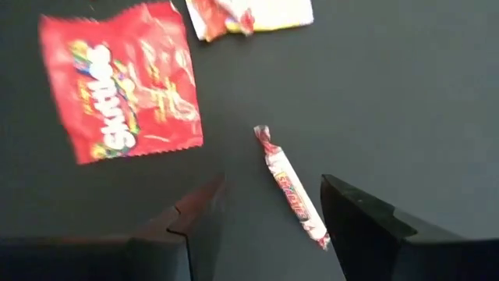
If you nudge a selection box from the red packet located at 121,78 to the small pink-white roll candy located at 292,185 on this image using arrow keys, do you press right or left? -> right
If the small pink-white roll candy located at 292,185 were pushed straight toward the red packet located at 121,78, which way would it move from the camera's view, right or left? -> left
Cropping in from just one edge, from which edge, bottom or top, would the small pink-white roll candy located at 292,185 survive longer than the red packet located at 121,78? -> top
